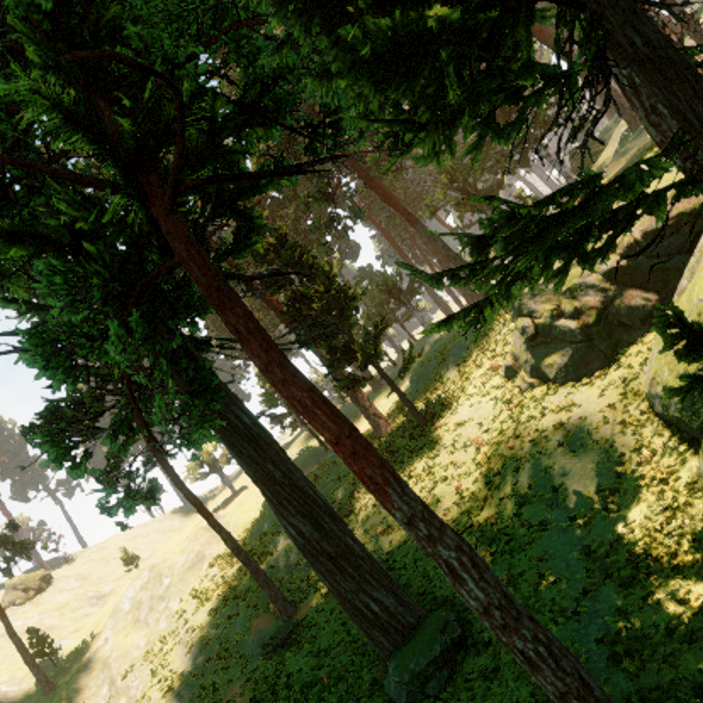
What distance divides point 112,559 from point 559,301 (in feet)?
202

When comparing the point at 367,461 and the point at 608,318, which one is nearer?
the point at 367,461

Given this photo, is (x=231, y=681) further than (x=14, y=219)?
Yes

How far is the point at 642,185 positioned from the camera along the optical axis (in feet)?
23.1

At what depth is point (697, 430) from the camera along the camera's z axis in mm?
14342

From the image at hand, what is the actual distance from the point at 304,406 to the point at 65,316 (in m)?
4.78

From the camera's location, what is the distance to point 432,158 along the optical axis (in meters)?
8.93

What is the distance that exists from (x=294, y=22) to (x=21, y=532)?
275 feet

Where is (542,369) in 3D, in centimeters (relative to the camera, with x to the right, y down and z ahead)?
(777, 89, 2254)

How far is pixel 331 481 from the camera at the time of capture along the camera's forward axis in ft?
112

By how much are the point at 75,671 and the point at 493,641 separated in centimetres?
3336

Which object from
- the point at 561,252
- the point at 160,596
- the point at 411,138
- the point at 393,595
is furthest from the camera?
the point at 160,596

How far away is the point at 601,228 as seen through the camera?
8807 mm

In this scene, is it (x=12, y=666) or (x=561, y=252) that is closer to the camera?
(x=561, y=252)

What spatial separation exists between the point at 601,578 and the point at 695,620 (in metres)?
2.94

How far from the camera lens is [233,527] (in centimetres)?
4026

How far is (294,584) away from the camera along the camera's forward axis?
27502 millimetres

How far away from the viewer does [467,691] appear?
13.5 meters

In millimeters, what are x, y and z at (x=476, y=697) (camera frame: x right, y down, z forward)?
(3217, 8967, 13182)

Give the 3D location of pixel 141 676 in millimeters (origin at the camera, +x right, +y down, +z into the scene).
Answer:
(-12769, 19847, 30526)

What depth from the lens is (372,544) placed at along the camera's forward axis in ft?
79.6

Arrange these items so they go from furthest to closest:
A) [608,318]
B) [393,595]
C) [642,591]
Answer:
1. [608,318]
2. [393,595]
3. [642,591]

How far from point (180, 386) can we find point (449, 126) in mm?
12177
